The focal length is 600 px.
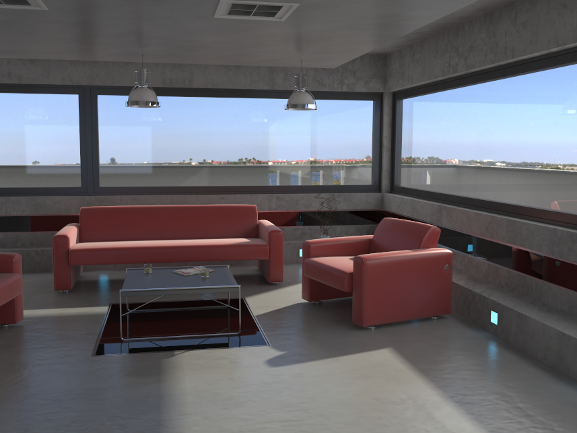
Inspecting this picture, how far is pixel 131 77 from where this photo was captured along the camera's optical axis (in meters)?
8.05

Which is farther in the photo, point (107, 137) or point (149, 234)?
point (107, 137)

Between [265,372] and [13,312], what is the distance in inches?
99.2

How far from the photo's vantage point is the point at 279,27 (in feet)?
16.6

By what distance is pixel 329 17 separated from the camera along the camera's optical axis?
4654mm

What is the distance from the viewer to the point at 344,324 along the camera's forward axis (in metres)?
5.54

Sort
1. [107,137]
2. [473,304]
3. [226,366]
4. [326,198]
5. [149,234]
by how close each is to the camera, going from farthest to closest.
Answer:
1. [326,198]
2. [107,137]
3. [149,234]
4. [473,304]
5. [226,366]

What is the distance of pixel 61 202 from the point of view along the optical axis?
8.05 m

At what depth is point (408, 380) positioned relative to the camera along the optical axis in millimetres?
4214

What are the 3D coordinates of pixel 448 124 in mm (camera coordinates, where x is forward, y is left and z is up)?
(7274, -1947, 1121)

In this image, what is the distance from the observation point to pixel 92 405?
3.77 metres

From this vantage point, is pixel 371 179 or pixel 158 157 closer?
pixel 158 157

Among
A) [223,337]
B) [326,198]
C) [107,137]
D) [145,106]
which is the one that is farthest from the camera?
[326,198]

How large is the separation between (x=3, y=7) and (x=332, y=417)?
368 cm

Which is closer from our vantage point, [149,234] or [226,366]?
[226,366]

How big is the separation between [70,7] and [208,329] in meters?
2.88

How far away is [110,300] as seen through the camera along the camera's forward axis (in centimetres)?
635

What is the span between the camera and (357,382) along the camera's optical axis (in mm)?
4180

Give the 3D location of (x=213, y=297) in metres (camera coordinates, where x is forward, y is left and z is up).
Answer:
(6.53, 0.83, -0.88)

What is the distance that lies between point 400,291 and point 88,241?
396 centimetres

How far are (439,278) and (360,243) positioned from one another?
1.04 metres

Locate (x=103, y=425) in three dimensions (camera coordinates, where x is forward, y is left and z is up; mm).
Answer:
(3486, 1082, -1224)

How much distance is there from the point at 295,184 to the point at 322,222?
26.8 inches
